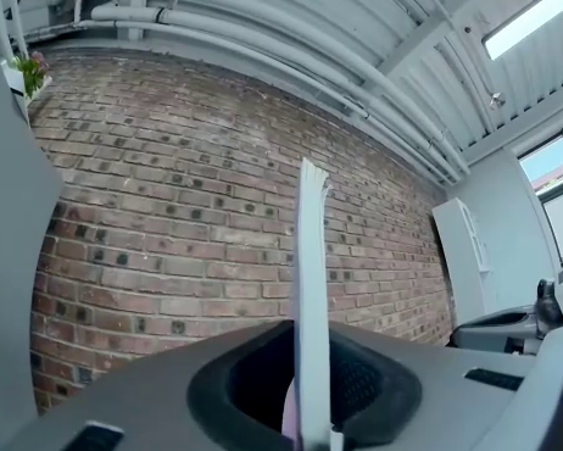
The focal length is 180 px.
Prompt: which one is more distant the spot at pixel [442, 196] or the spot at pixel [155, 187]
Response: spot at pixel [442, 196]

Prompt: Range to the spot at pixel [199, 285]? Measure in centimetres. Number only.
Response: 52.0

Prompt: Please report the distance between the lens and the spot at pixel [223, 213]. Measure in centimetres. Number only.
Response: 63.6

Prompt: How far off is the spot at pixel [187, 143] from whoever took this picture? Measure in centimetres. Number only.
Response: 67.2

